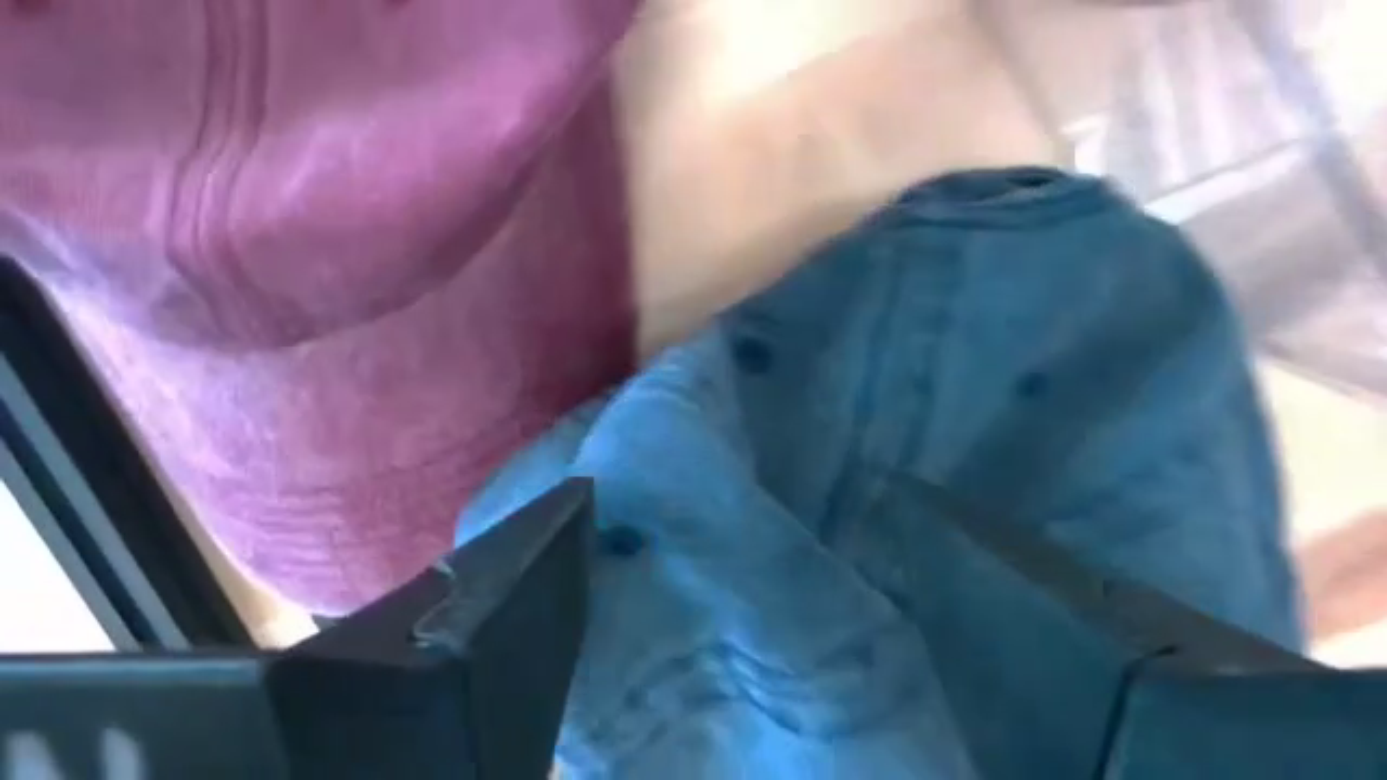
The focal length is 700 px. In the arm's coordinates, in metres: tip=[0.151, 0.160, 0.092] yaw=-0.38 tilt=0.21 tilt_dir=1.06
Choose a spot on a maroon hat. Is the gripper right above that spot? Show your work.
Maroon hat: pixel (371, 282)
Spot straight below the gripper: (763, 518)
Error right in the picture ≈ -0.072 m
Error up in the picture ≈ 0.038 m
Picture right, in the arm's axes = (cos(yaw), sin(yaw)) = (cos(-0.38), sin(-0.38)) = (0.929, -0.371)
Picture up, in the arm's axes = (-sin(yaw), cos(yaw)) = (0.371, 0.929)
Move = error right · picture right + error up · picture up = -0.072 · (0.929, -0.371) + 0.038 · (0.371, 0.929) = (-0.053, 0.062) m
Goal = tip + move = (0.151, 0.160) + (-0.053, 0.062) = (0.098, 0.222) m
Length of the move = √((-0.053)² + 0.062²) = 0.082 m
Lined up (within 0.02 m)? 0.082 ≥ 0.02, so no
